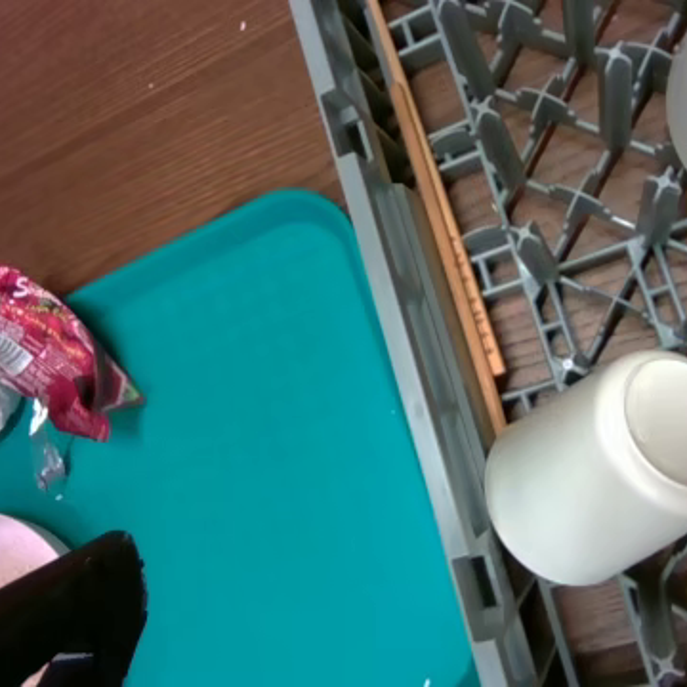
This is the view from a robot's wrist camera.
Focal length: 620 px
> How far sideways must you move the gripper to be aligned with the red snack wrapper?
left by 24.8 cm
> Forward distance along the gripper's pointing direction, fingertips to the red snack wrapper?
27.1 cm
